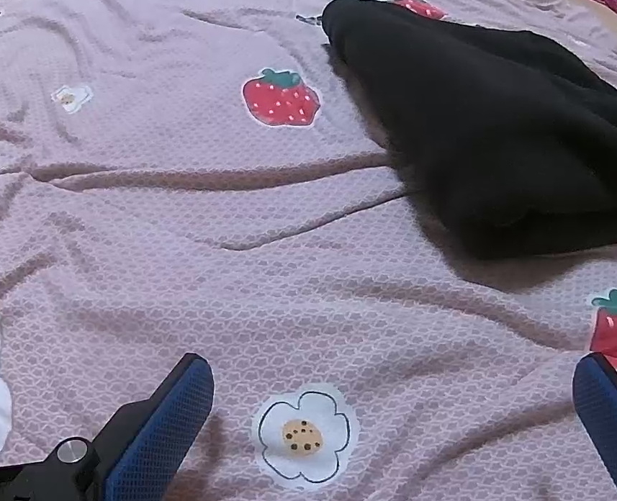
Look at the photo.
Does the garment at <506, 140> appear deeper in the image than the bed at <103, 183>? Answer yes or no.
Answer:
no
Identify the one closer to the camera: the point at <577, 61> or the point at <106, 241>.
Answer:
point at <106, 241>
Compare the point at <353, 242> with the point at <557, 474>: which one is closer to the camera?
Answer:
point at <557, 474>
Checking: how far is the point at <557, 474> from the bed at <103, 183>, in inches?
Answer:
9.1
